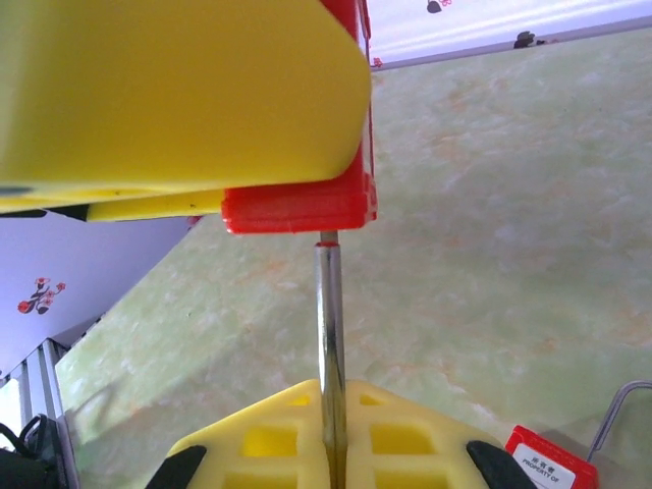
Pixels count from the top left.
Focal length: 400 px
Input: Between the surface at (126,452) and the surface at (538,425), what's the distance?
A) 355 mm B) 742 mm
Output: A) 355 mm
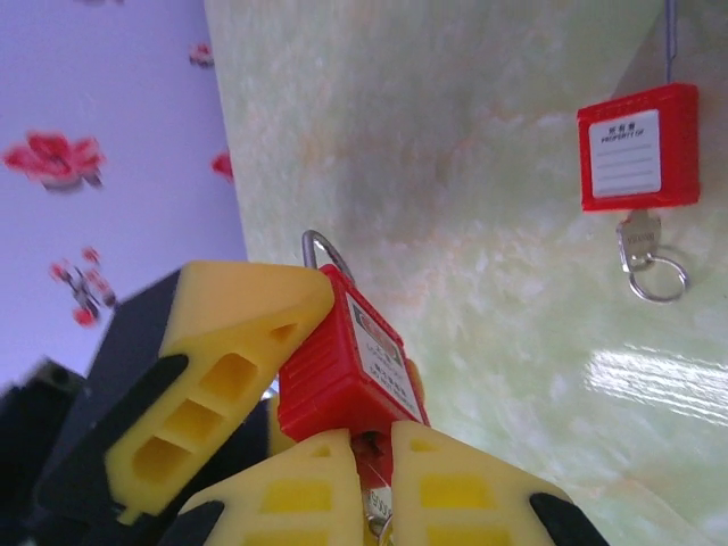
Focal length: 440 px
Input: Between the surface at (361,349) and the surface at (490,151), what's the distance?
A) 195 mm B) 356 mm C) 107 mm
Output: A) 195 mm
